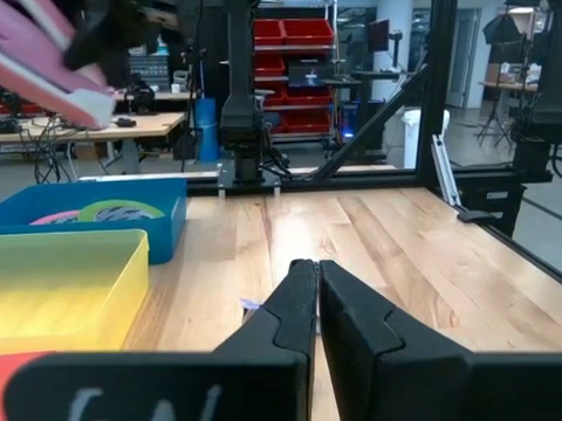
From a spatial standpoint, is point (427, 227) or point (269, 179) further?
point (269, 179)

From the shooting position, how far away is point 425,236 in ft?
1.833

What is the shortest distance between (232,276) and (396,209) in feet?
1.112

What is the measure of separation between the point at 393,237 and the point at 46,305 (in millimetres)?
450

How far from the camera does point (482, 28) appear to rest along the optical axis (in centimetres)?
436.9

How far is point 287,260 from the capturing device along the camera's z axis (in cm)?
50.1

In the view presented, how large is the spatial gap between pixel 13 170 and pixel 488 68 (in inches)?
206.04

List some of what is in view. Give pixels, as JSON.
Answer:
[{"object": "red-pink ring", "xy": [60, 219]}]

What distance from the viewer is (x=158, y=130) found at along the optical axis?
1958 mm

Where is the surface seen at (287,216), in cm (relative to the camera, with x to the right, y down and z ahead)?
(1.1, 1.1, 63.7)

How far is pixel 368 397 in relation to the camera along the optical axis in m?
0.062

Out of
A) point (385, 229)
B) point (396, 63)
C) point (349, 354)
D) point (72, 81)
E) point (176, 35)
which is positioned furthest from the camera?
point (396, 63)

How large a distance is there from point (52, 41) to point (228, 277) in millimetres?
295

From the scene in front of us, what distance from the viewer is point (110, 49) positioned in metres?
0.347

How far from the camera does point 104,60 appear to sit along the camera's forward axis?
34.8 centimetres

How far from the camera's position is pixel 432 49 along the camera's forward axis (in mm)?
685

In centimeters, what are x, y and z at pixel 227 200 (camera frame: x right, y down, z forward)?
(-10.0, -1.9, 71.8)

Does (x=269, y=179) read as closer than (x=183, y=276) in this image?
No
